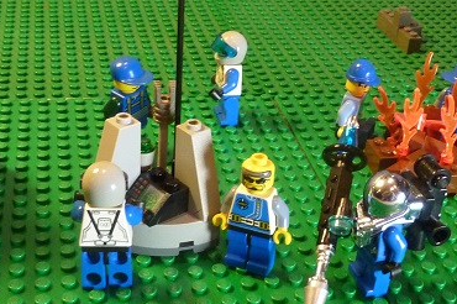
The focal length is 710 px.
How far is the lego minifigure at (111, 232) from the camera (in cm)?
21.9
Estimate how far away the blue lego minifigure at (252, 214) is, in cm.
23.2
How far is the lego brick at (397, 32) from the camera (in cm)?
43.7
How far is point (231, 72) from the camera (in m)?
0.31
